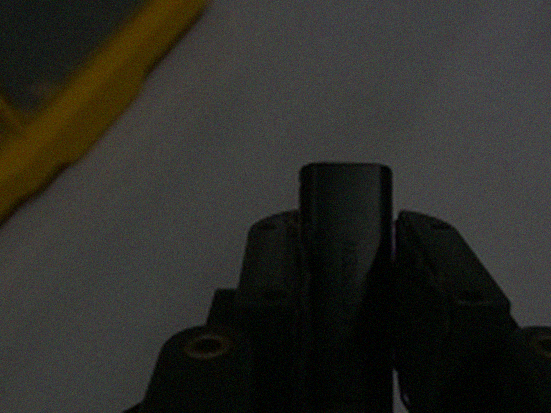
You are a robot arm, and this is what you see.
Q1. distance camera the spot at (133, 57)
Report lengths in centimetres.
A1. 27.2 cm

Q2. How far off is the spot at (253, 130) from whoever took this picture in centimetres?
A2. 26.7 cm

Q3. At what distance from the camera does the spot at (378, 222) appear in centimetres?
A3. 9.2 cm

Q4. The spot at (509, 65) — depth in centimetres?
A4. 27.4 cm

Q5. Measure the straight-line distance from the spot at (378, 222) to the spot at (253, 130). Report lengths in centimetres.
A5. 18.1 cm

